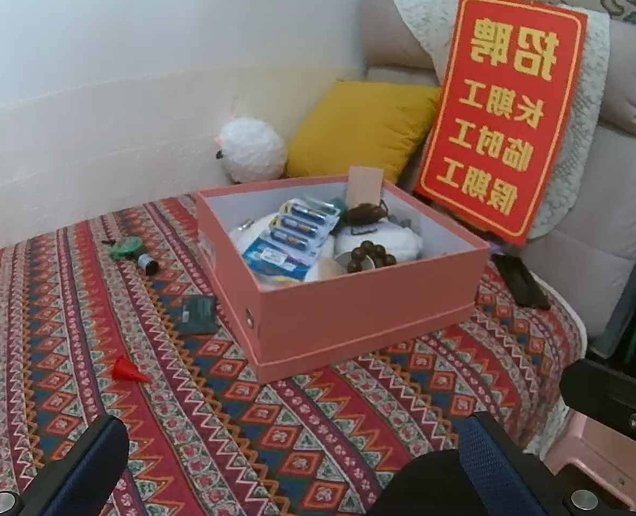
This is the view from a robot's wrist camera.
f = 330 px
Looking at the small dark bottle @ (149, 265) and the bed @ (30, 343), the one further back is the small dark bottle.
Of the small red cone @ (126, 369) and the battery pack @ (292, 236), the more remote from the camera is the battery pack.
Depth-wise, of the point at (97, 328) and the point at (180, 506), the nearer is the point at (180, 506).
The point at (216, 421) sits 0.31 m from the camera.
